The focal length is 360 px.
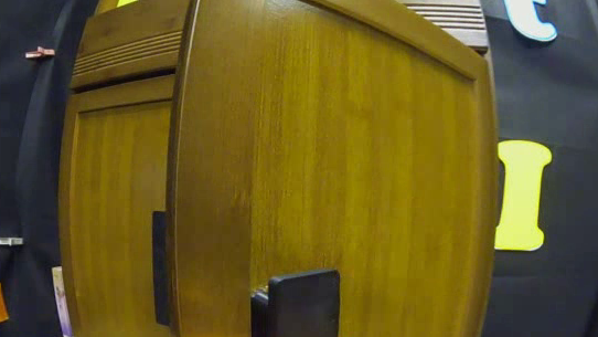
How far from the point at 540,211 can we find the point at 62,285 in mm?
1150

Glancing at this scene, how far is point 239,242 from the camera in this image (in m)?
0.144

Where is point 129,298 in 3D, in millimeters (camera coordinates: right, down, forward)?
(-220, 187, 390)

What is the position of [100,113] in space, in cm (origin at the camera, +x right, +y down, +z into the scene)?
(-26.9, -8.9, 42.4)

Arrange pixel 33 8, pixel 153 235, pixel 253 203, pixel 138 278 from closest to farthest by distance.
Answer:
pixel 253 203
pixel 153 235
pixel 138 278
pixel 33 8

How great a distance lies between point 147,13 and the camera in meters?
0.422

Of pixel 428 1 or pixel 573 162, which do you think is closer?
pixel 428 1

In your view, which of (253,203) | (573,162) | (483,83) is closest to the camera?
(253,203)

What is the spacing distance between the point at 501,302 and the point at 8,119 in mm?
1572

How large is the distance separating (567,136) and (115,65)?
1037 millimetres

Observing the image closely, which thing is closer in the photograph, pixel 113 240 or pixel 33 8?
pixel 113 240

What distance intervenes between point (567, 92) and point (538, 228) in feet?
1.453

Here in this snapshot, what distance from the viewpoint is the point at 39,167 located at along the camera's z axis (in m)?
0.902

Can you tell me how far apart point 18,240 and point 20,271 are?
11.6 centimetres

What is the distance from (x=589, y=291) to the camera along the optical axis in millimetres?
698

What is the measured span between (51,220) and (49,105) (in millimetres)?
420

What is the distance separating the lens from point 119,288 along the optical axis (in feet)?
1.296

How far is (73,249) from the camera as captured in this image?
41.8 centimetres

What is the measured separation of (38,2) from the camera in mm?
876

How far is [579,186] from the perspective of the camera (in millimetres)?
738

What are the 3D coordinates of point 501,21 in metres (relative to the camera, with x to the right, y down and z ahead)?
(0.587, -0.500, 0.834)

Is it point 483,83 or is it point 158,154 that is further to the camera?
point 158,154

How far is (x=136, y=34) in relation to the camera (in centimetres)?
42.0
